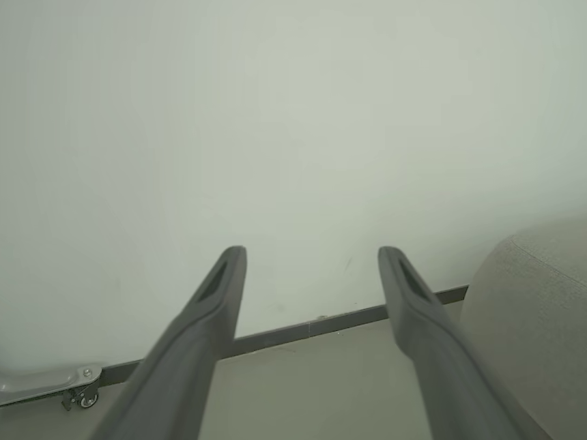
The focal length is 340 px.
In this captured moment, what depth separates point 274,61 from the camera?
57.3 cm

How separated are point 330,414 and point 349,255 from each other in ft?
1.070

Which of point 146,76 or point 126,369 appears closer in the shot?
point 146,76

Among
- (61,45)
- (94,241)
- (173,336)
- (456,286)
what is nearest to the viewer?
(173,336)

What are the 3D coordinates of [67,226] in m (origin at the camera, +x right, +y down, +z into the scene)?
(-0.396, 0.011, 0.610)

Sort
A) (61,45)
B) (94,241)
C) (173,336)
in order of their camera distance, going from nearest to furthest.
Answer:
1. (173,336)
2. (61,45)
3. (94,241)

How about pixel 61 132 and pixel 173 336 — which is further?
pixel 61 132

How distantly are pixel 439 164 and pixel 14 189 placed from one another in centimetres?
80.9

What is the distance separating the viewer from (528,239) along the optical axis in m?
0.518

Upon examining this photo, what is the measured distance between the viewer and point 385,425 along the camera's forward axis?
2.042 ft

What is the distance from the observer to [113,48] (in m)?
0.520

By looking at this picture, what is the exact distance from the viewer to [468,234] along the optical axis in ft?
2.762

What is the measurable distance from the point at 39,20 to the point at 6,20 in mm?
44

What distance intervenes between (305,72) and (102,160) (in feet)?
1.249

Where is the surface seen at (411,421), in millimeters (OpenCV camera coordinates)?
(224, 383, 624)

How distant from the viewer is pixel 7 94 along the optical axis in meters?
0.513

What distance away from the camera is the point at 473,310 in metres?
0.594

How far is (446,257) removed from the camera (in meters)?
0.856

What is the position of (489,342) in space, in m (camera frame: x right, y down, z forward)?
(0.340, 0.214, 0.558)

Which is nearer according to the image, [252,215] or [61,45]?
[61,45]

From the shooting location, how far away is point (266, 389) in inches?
28.21

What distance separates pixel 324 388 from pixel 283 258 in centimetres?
28.5

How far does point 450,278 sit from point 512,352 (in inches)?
15.75
